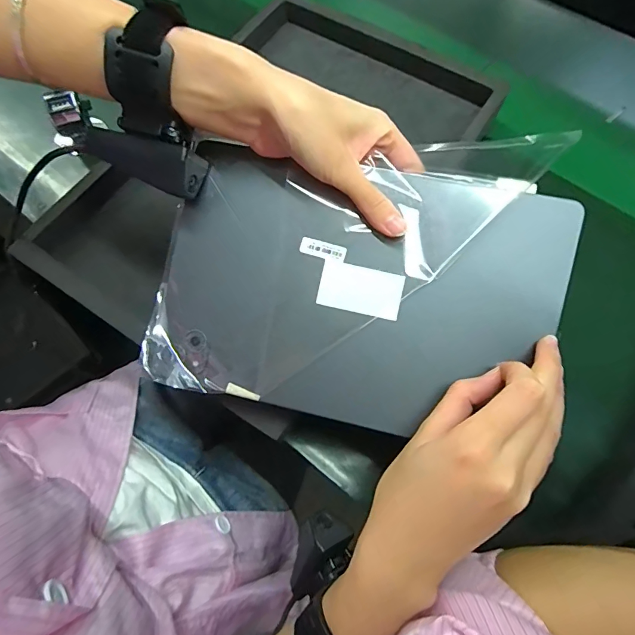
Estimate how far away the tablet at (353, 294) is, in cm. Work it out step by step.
Endpoints: (154, 300), (569, 280)
Actual span ≈ 26.7 cm
Span in pixels = √((569 - 154)² + (300 - 280)²) = 415 px
Focal length ≈ 410 px
Distance = focal length · actual span / span in pixels = 410 · 26.7 / 415 = 26.4 cm
